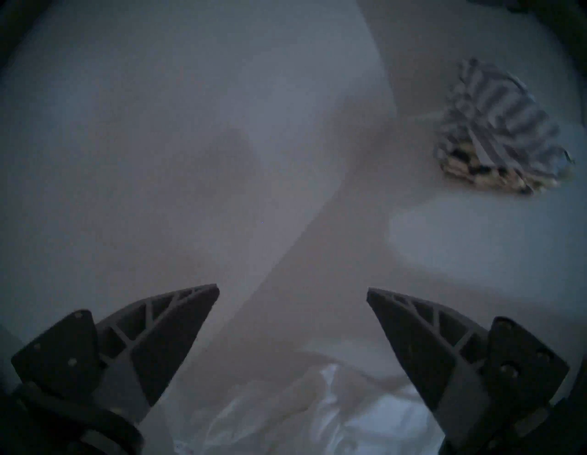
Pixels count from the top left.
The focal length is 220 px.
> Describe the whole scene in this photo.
The photo is dim and shows pale, plain surfaces seen from above a dark two-fingered gripper. A crumpled striped cloth with a patterned part lies at the upper right. Some crumpled white material is at the bottom, between the open gripper fingers.
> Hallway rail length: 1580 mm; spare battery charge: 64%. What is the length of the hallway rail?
The hallway rail is 1580 mm long.
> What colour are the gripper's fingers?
Black or dark grey
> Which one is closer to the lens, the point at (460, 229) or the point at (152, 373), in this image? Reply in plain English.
Between the point at (460, 229) and the point at (152, 373), the lens is nearest to the point at (152, 373).
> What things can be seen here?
Gripper fingers, striped cloth, crumpled white material
